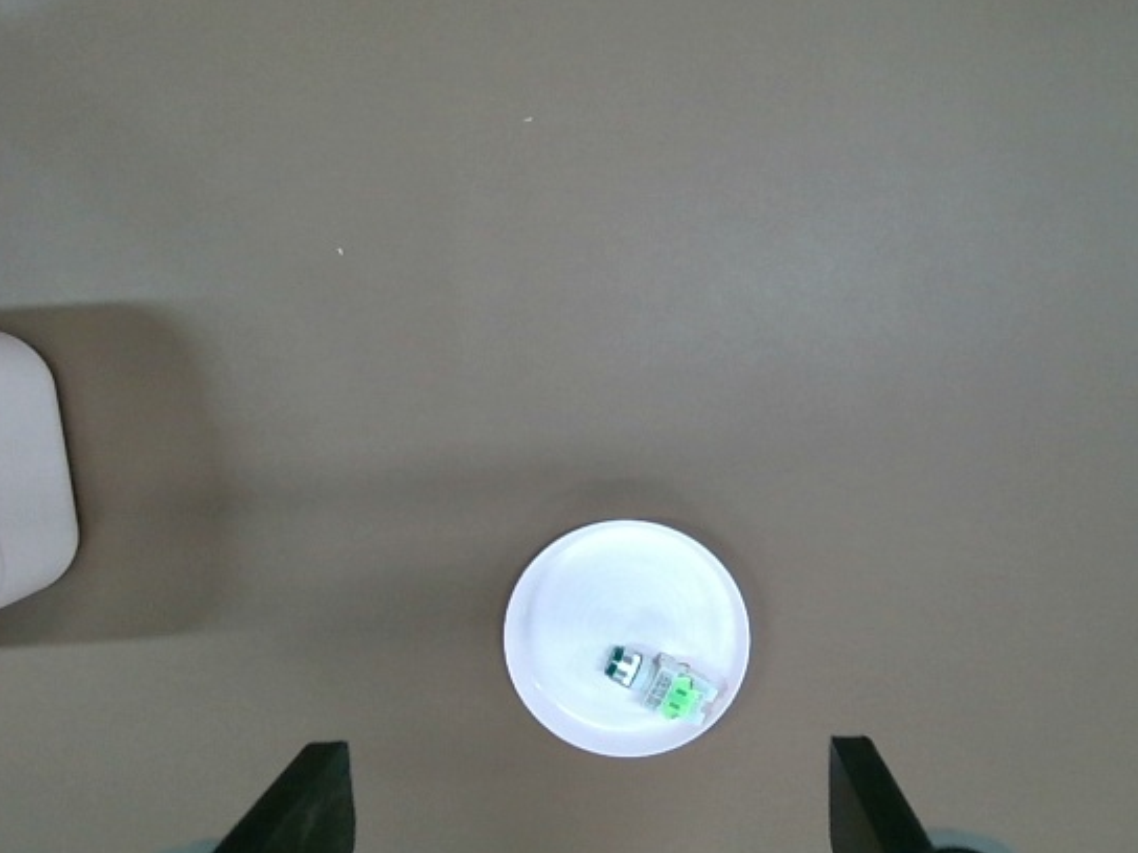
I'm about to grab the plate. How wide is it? about 18.1 cm
